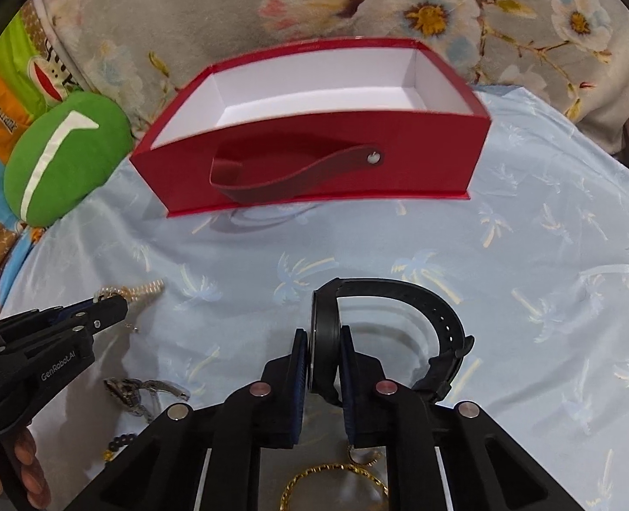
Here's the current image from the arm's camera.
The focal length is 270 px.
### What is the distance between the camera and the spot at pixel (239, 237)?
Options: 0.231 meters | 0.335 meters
0.231 meters

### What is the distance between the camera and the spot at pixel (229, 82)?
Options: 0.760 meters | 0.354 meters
0.354 meters

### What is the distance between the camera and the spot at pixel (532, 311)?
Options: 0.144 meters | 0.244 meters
0.144 meters

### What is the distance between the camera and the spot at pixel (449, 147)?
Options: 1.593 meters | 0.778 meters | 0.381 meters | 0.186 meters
0.186 meters

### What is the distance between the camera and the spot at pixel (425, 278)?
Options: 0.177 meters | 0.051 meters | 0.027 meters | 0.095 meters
0.177 meters

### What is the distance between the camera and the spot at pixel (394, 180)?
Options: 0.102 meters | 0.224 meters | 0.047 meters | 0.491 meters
0.224 meters

